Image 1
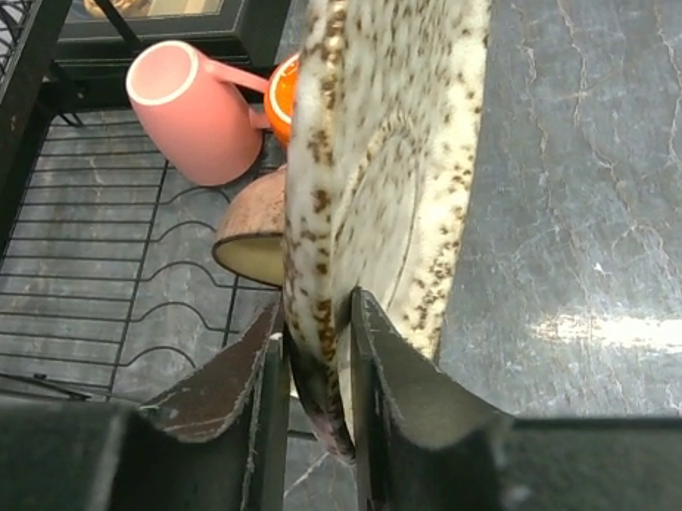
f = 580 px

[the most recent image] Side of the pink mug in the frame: left.
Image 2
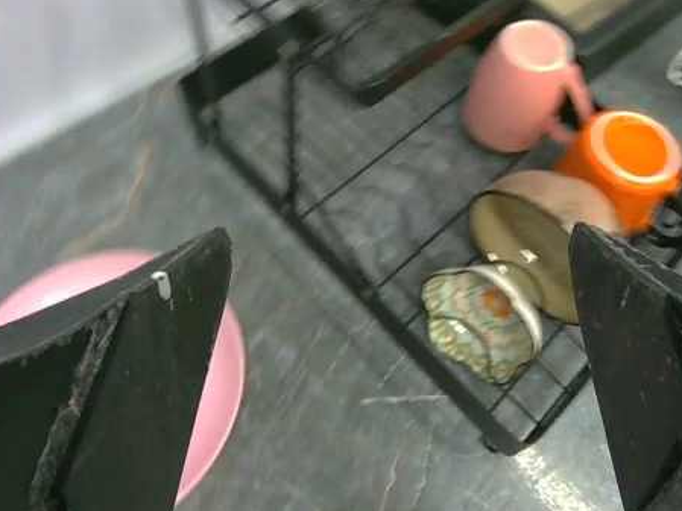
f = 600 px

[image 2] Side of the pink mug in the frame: right.
